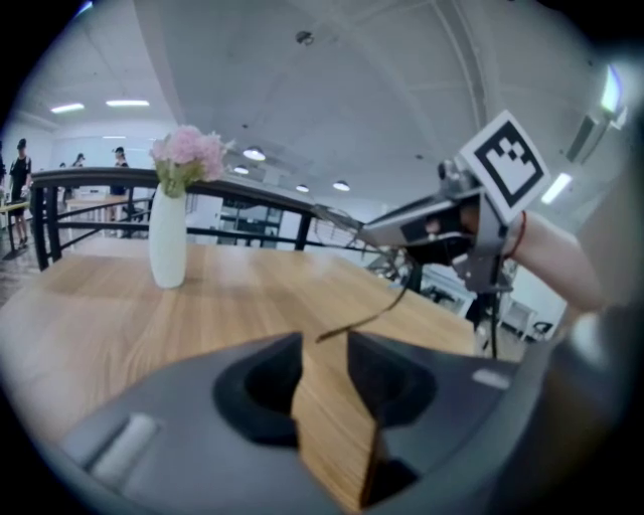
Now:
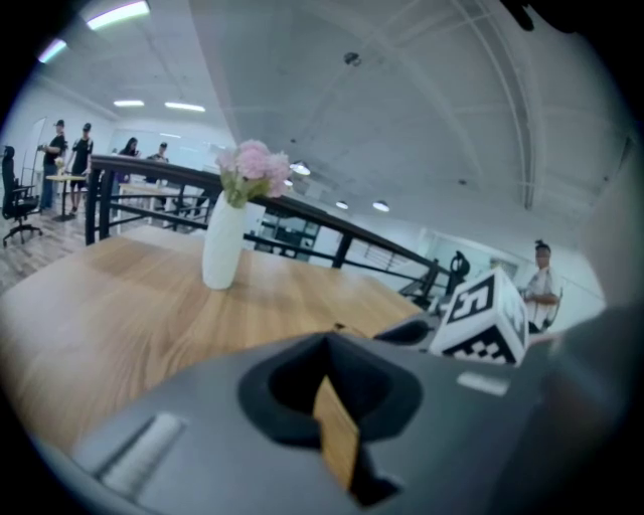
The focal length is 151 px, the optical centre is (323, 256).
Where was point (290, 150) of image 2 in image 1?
[240, 135]
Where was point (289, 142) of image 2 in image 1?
[240, 127]
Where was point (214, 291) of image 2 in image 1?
[167, 290]
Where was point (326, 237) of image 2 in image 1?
[290, 223]
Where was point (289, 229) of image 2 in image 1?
[250, 220]
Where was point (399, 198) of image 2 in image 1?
[358, 176]
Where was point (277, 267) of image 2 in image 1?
[232, 256]
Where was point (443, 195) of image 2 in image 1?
[401, 171]
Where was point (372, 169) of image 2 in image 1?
[330, 149]
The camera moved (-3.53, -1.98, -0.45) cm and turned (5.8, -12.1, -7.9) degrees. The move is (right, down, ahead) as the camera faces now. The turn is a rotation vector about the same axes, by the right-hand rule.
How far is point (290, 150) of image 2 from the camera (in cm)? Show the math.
Match in image 1: (240, 135)
Lens distortion: too large to triangulate
Depth ≈ 408.2 cm
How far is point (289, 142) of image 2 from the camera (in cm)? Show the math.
Match in image 1: (240, 127)
Lens distortion: too large to triangulate
Depth ≈ 369.0 cm
